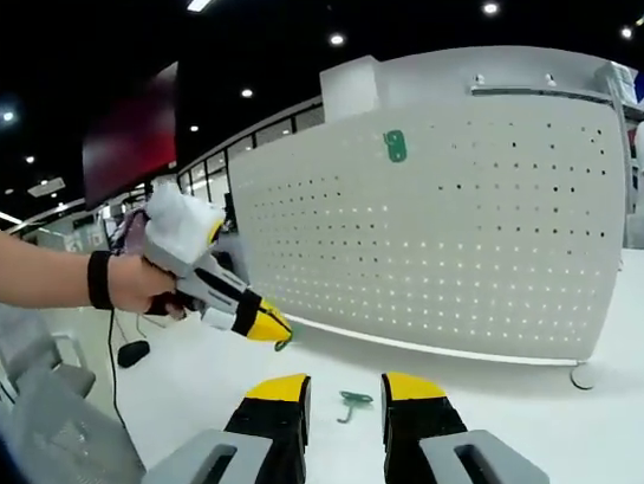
If I'm looking through this camera, how far away is pixel (254, 328)?
about 234mm

Could you estimate how much farther pixel (359, 90) is from the camera than pixel (485, 155)?
about 2195mm

Could you estimate how far pixel (375, 140) is from the camera?
about 321mm

Length of the straight line joining pixel (331, 401) and pixel (423, 127)?
about 382mm

Pixel (369, 456) and pixel (359, 90): distance?
about 2992mm

Work out how far pixel (254, 328) is from pixel (375, 140).
about 280mm

Which one's nearer, pixel (423, 127) or pixel (369, 456)?
pixel (369, 456)

